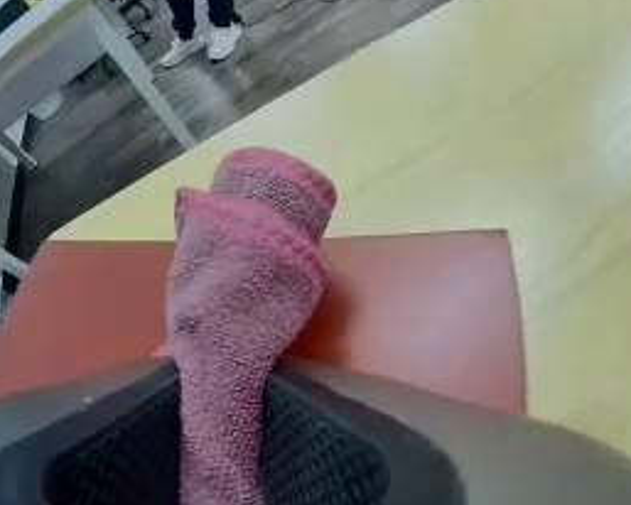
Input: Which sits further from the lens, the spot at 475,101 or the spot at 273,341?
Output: the spot at 475,101
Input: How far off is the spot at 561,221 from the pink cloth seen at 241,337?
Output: 15.8 cm
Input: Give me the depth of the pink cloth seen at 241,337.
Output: 9.6 cm
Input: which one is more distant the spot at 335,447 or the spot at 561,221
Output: the spot at 561,221
